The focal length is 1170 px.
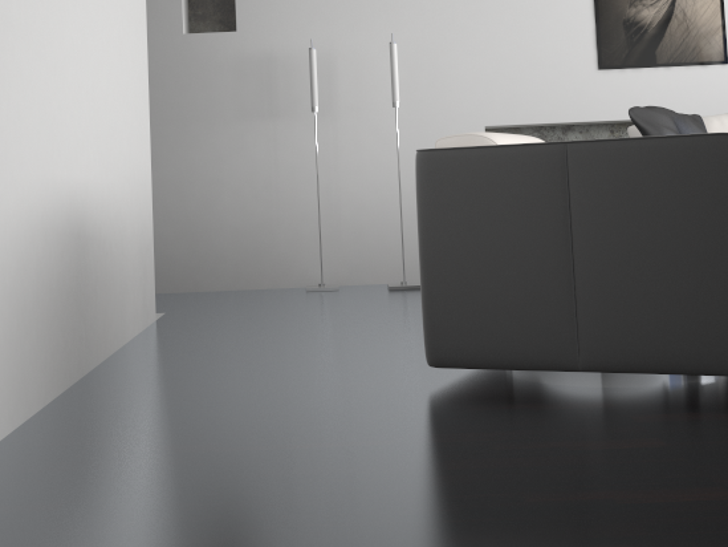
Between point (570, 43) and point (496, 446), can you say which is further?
point (570, 43)

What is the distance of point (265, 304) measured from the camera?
5.83 metres

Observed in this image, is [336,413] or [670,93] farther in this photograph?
[670,93]

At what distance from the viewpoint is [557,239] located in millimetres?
3178

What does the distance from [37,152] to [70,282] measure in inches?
21.2

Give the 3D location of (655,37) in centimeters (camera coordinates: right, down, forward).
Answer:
(168, -135, 668)

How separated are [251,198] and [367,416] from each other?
12.7 ft

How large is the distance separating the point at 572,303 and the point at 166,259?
390 cm

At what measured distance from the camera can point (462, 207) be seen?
10.7 ft

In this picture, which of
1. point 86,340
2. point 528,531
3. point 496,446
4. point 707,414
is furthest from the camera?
point 86,340

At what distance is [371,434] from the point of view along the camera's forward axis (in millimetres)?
2747

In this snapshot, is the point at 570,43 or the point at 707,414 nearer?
the point at 707,414

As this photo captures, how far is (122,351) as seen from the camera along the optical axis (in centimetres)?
433

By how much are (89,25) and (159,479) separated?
205 cm

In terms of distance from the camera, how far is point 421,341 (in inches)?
168

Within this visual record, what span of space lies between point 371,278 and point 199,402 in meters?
3.56

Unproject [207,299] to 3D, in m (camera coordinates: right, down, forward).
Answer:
(-0.83, 0.13, 6.24)

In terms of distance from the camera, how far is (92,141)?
3945mm

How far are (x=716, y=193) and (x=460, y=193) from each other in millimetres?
677

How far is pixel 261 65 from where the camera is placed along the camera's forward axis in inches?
261

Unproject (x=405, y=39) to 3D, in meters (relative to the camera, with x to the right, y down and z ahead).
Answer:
(0.24, -1.34, 6.64)

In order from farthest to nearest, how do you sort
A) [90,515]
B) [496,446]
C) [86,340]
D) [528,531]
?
[86,340] → [496,446] → [90,515] → [528,531]

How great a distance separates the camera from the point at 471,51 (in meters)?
6.66
